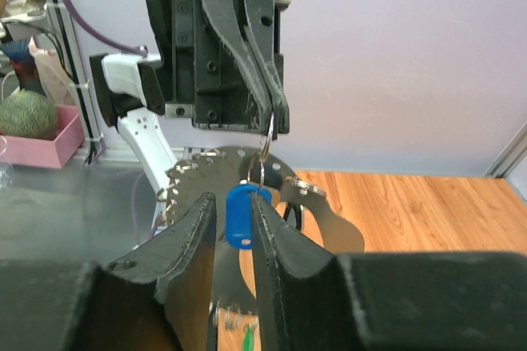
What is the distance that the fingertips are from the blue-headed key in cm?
about 0.9 centimetres

